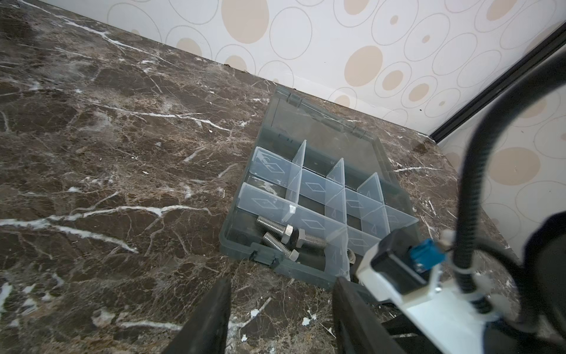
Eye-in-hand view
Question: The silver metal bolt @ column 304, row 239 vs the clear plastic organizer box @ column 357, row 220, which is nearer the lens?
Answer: The silver metal bolt.

